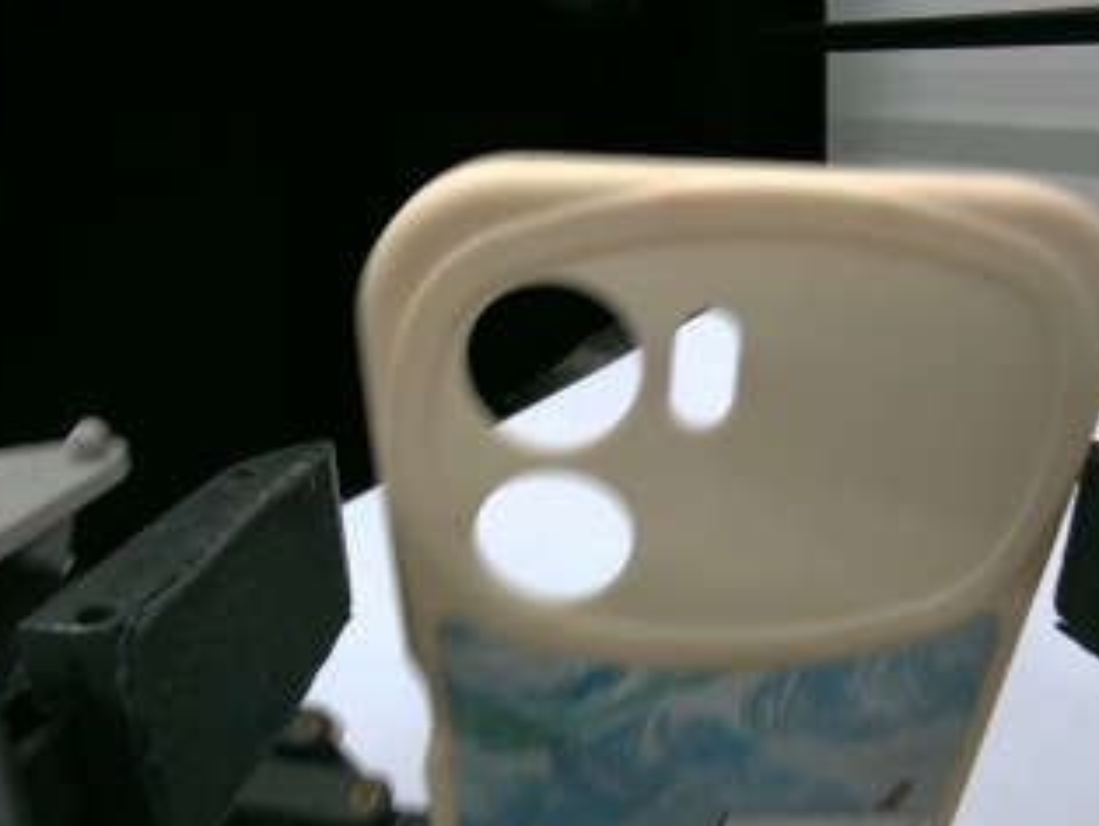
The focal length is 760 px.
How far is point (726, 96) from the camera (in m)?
1.393
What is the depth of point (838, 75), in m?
1.584
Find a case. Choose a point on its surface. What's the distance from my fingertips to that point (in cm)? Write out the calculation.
Where the fingertips would meet: pixel (691, 462), depth ≈ 11.2 cm
Case: pixel (803, 456), depth ≈ 7.2 cm
Forward = object depth − fingertip depth = 7.2 − 11.2 = -4.0 cm
Right of the fingertips ≈ 0.7 cm
Down from the fingertips ≈ -0.3 cm
Straight-line distance = √(forward² + right² + down²) = √((-4.0)² + 0.7² + (-0.3)²) = 4.1 cm
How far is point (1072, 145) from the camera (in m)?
1.299
